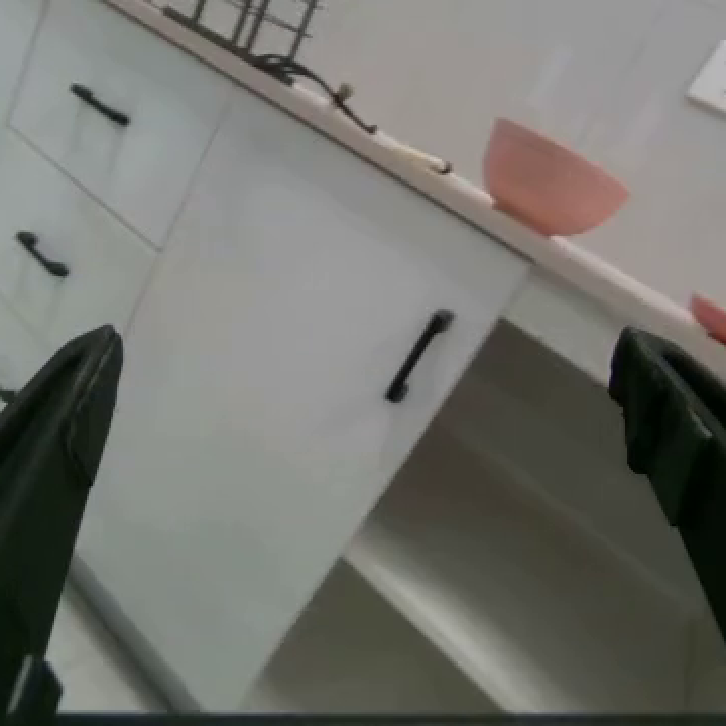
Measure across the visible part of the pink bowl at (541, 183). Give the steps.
Actual span ≈ 12.5 cm
Edge pixels: (487, 153), (605, 219)
Span in pixels = √((605 - 487)² + (219 - 153)²) = 135 px
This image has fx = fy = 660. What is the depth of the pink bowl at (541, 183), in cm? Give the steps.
Distance = focal length × actual span / span in pixels = 660 × 12.5 / 135 = 61.1 cm
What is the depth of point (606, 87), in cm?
105.0
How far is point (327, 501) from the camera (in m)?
0.70
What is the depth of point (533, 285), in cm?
56.5
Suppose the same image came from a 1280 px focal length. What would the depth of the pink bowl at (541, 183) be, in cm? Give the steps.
Distance = focal length × actual span / span in pixels = 1280 × 12.5 / 135 = 118.5 cm
